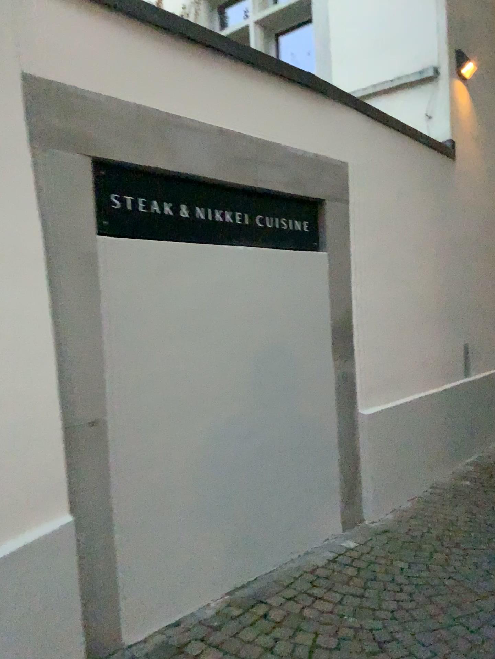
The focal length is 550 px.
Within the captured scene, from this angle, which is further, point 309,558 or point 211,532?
point 309,558

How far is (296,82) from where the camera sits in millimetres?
2904

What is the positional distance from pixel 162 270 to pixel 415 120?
139 inches

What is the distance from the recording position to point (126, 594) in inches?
82.8

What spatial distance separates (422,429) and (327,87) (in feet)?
8.05

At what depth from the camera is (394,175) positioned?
382cm

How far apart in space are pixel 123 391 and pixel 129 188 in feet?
2.67

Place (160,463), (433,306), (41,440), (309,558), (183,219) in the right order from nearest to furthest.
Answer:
(41,440) → (160,463) → (183,219) → (309,558) → (433,306)

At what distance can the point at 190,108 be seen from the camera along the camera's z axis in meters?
2.39

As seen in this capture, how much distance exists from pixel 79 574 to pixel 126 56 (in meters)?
1.96

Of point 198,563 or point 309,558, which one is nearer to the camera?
point 198,563

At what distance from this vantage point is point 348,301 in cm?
324

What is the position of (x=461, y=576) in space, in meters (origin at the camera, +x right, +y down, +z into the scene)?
(1.01, 1.19, 2.56)

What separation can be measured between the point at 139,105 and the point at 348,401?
197 cm

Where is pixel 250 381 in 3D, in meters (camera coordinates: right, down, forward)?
(0.02, 0.28, 2.63)

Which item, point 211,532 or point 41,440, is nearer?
point 41,440

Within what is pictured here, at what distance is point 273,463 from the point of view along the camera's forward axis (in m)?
2.74

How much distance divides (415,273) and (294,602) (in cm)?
255

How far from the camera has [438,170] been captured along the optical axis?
14.8 feet

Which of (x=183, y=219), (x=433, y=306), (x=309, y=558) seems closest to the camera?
(x=183, y=219)

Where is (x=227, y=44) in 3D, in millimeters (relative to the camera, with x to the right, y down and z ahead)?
(-90, -1291, 2531)

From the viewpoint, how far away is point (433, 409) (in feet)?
13.7

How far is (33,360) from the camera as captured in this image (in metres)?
1.74
